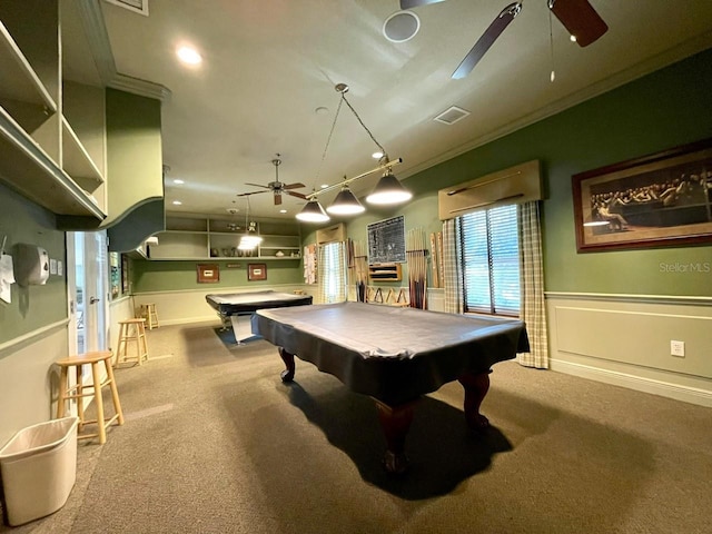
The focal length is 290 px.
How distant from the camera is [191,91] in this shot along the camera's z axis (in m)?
2.65

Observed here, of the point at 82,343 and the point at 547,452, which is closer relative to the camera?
the point at 547,452

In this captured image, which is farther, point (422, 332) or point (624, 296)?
point (624, 296)

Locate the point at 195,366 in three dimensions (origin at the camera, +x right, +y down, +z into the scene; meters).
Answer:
(-2.08, 1.29, 3.74)

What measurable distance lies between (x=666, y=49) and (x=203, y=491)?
456cm

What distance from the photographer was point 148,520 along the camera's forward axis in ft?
4.56

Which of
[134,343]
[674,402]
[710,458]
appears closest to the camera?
[710,458]

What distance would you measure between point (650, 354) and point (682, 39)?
2568 millimetres

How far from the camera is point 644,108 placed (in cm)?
255

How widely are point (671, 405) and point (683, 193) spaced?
68.1 inches

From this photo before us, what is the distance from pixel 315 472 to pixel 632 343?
2990 millimetres

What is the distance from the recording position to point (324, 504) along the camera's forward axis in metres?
1.45

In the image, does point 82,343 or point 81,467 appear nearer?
point 81,467

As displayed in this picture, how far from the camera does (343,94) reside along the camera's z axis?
9.03ft

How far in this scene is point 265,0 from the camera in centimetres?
179

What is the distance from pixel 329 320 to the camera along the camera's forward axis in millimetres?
2594

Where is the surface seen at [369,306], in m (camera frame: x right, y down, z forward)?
(0.17, 0.47, 3.46)

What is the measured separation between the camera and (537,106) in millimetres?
3148

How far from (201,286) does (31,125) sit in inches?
278

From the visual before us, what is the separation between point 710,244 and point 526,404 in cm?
190

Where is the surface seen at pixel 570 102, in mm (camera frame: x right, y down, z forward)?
(2216, -1698, 2990)

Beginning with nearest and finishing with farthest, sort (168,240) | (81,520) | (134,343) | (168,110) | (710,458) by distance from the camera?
(81,520) → (710,458) → (168,110) → (134,343) → (168,240)

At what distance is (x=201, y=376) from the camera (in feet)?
11.0
